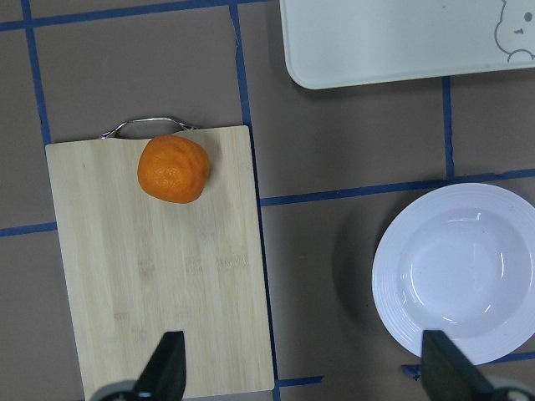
claw alignment to the orange at x=173, y=167 (cm)	11.0 left; 6.7 up
forward gripper travel left to the orange at x=173, y=167 (cm)	23.9
the white round plate at x=454, y=259 approach depth from the gripper tips (cm)	31.5
left or right from the fingertips to the white round plate at x=454, y=259	right
